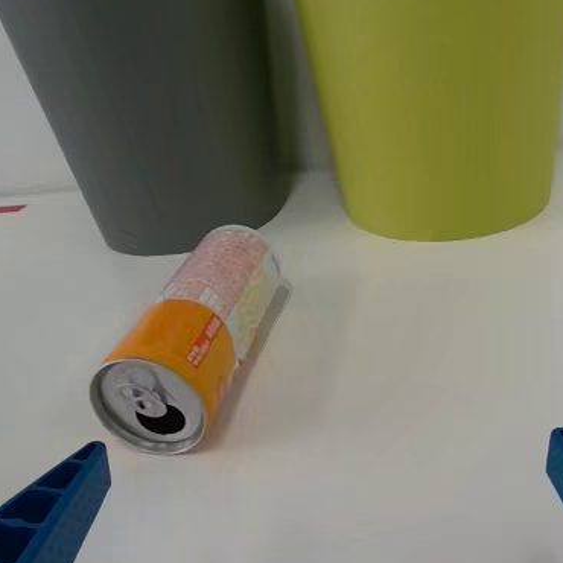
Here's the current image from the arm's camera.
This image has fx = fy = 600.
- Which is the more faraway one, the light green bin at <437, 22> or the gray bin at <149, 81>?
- The gray bin.
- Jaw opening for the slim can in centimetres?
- 5.2 centimetres.
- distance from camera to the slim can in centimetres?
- 26.1 centimetres.
